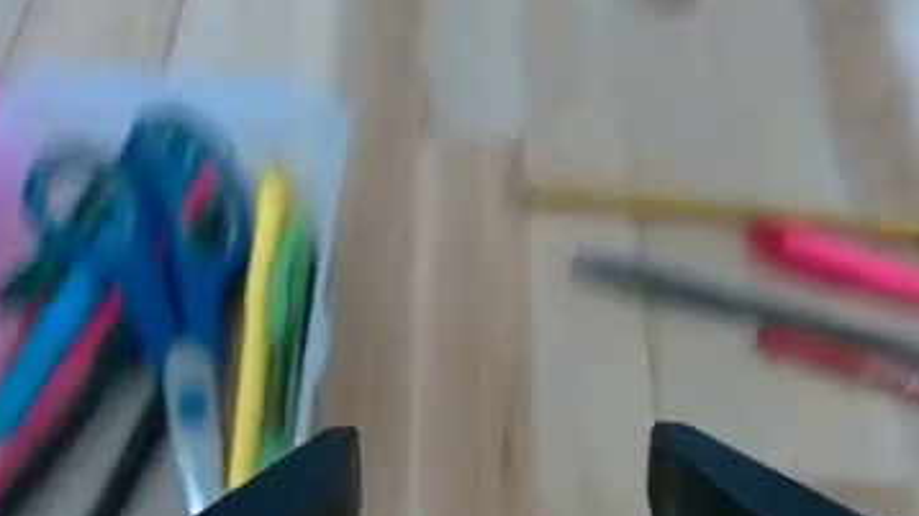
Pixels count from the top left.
If someone pokes the left side of the yellow pencil located at (545, 196) from the camera's perspective, does it slide farther or closer with respect to the pink highlighter located at (797, 247)? Answer: Closer.
If I want a cropped picture showing the yellow pencil located at (545, 196) without the pink highlighter located at (797, 247), should I cut from the left or right side? Answer: Right.
Is less or more of the red pen located at (815, 350) found on the photo's left half than on its right half? Answer: Less.
